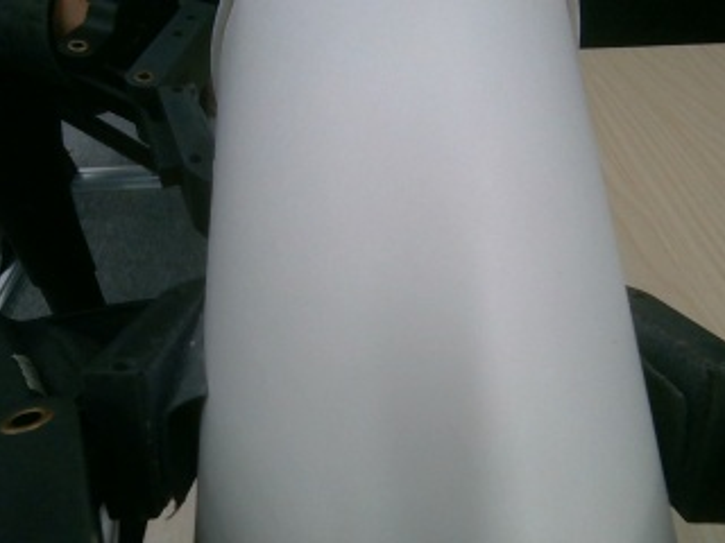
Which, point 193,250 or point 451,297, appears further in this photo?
point 193,250

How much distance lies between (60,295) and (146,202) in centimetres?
82.9

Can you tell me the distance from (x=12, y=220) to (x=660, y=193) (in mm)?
518

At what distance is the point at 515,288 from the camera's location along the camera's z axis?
6.5 centimetres

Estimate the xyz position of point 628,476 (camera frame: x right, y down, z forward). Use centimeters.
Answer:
(3.4, 2.6, 6.4)

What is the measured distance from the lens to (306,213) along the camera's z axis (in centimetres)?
6.8

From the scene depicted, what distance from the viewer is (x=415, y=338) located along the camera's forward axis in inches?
2.43

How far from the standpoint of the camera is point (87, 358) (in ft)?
1.17

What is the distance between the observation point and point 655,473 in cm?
6.8

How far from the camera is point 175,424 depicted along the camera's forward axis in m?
0.07

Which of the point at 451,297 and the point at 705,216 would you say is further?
the point at 705,216

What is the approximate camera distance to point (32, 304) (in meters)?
1.07

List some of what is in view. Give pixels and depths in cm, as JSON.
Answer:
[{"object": "cup", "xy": [418, 281], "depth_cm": 6.3}]

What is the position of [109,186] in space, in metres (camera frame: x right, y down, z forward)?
(-0.679, -0.228, 1.304)

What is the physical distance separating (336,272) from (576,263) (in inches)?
1.34

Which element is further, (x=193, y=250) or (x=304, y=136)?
(x=193, y=250)

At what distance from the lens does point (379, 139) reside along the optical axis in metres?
0.07

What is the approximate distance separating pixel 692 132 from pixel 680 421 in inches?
14.45
